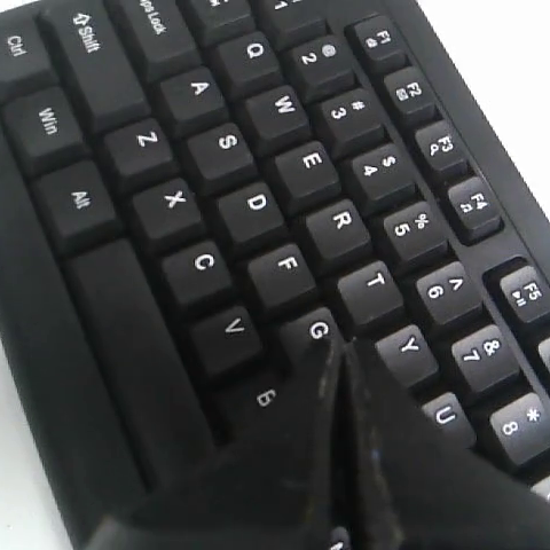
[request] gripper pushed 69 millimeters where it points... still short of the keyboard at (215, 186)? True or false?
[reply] false
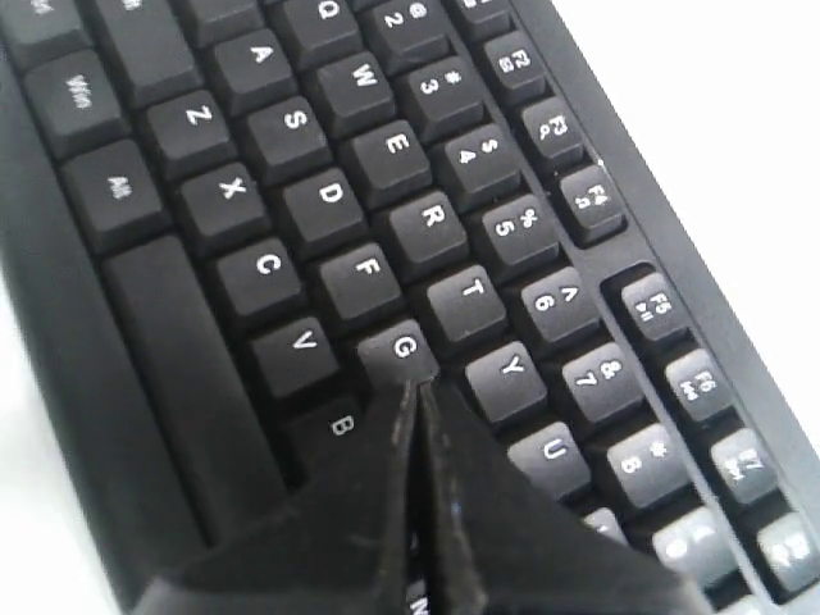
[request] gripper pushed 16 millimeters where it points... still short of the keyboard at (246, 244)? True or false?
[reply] true
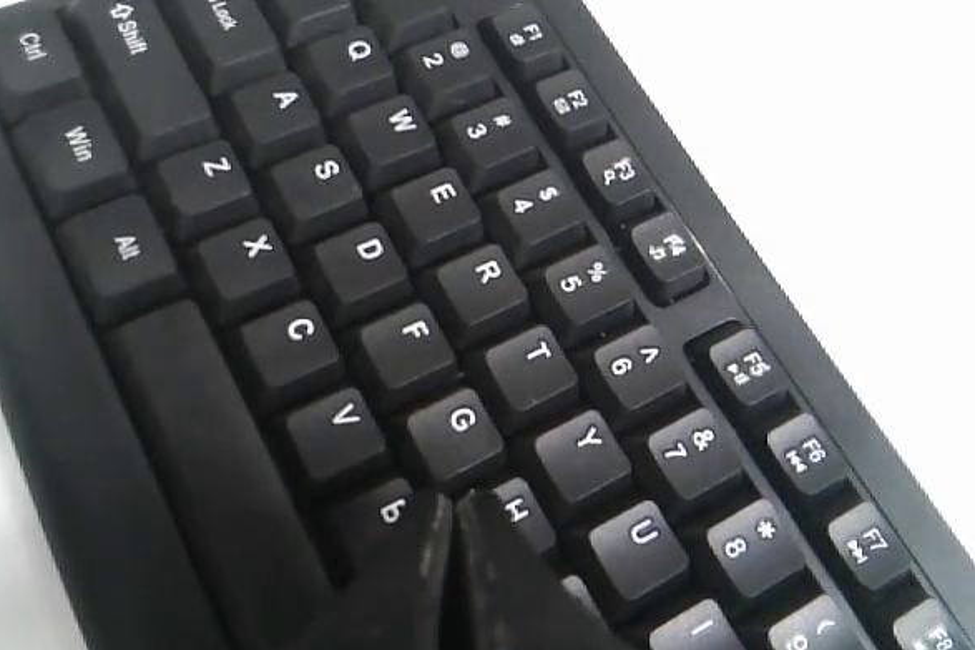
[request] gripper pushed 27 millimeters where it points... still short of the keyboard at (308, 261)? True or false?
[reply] true
